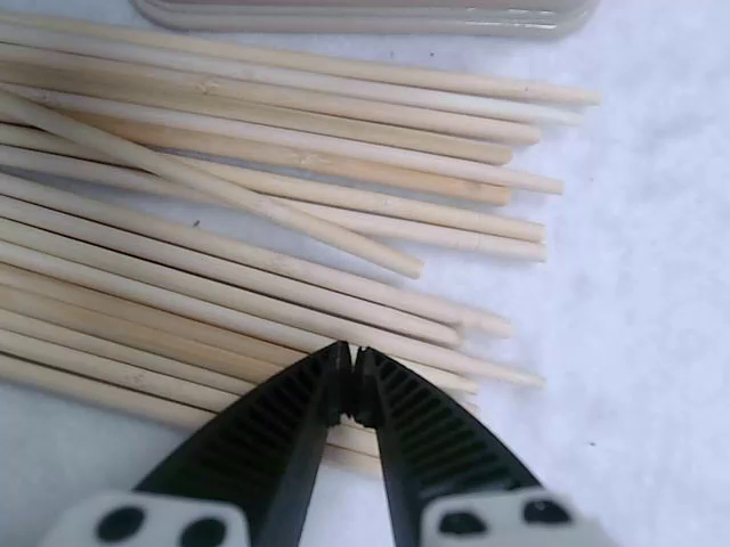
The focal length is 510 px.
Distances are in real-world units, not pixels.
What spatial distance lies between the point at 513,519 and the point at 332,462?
8.3 centimetres

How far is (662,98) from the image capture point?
17.5 centimetres

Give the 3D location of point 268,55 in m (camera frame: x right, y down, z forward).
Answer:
(-0.033, -0.068, 0.160)

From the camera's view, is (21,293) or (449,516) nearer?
(449,516)

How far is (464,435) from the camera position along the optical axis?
9.8 cm

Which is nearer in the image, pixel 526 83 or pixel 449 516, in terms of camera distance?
pixel 449 516

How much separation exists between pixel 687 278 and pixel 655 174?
0.04m

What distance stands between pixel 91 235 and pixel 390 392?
10.1cm

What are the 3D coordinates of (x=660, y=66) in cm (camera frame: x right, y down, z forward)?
(9.7, -7.1, 17.6)

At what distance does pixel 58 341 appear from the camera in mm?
148

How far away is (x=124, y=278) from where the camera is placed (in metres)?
0.15

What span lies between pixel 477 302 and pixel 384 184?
4.8cm

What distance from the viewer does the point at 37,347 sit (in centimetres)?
14.6

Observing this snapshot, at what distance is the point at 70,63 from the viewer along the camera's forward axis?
0.504 ft

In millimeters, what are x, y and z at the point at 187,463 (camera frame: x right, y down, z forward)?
(-32, 32, 88)

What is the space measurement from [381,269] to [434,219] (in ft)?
0.07

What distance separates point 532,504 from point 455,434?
22 millimetres

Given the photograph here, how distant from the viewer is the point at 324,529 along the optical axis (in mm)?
152

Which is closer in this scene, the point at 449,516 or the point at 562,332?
the point at 449,516

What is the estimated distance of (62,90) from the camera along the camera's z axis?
0.508 feet

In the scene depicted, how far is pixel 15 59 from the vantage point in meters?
0.15
